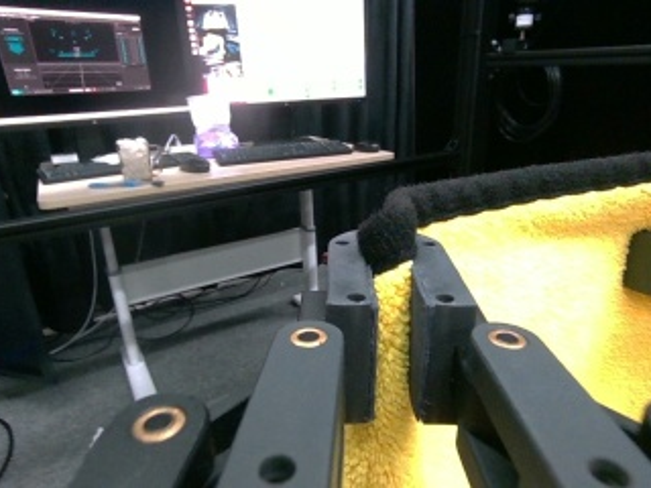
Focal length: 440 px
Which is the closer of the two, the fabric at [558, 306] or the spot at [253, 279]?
fabric at [558, 306]
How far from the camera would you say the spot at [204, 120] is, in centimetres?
143.4
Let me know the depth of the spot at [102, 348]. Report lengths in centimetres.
173.3
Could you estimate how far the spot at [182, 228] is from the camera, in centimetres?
192.0
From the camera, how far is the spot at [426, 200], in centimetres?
11.4
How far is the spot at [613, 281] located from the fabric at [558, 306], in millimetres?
30
